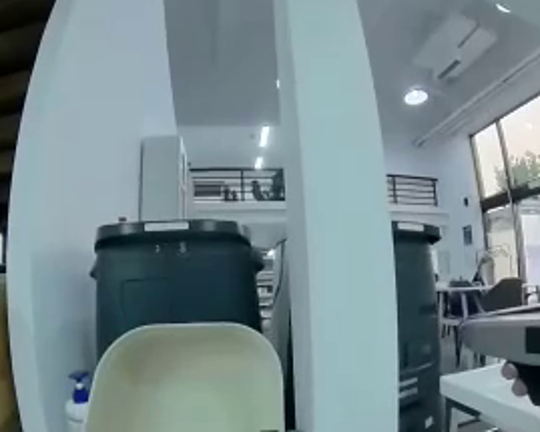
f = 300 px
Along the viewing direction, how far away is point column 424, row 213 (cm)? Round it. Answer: It's roughly 580 cm from the lens.
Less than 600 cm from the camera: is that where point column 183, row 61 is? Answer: Yes
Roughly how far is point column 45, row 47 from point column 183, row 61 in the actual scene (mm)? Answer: approx 4306 mm
